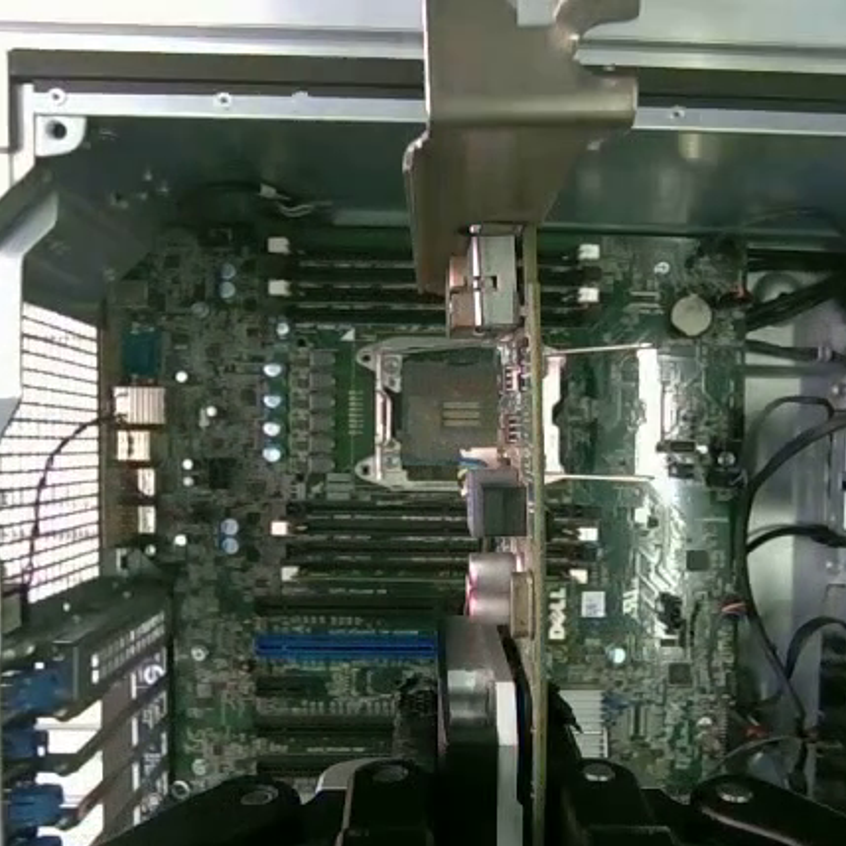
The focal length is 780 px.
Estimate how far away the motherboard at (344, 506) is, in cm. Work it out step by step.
Physical span: about 29.8 cm
Edges: (121, 506), (728, 506)
Span in the image = 728 - 121 = 607 px
Distance from the camera = focal length * physical span / span in the image = 780 * 29.8 / 607 = 38.3 cm
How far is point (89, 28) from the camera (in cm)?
23.0
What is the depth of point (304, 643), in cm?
38.6
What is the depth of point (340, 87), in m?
0.233
